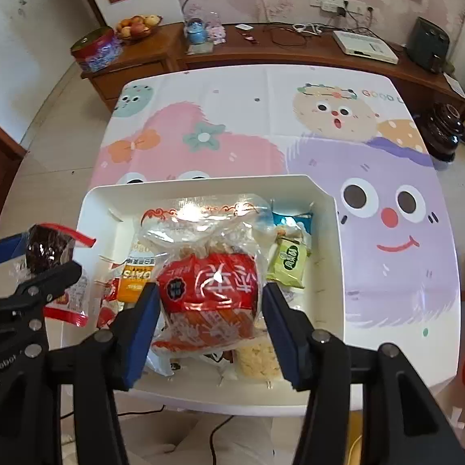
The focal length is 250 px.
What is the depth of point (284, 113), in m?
0.404
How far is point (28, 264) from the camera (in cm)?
15.1
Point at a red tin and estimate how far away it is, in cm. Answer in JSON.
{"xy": [97, 48], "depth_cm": 83.5}
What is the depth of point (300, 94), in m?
0.417
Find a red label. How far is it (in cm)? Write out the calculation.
Location: (209, 280)
Opposite edges: (158, 284), (257, 280)
Span in the image = sqrt((257 - 158)^2 + (284 - 280)^2) = 99 px
Physical span: about 4.6 cm
Distance = focal length * physical span / span in the image = 250 * 4.6 / 99 = 11.6 cm
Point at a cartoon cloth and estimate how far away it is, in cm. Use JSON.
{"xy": [290, 127], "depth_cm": 39.0}
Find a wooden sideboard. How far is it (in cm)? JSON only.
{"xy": [290, 54], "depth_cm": 92.0}
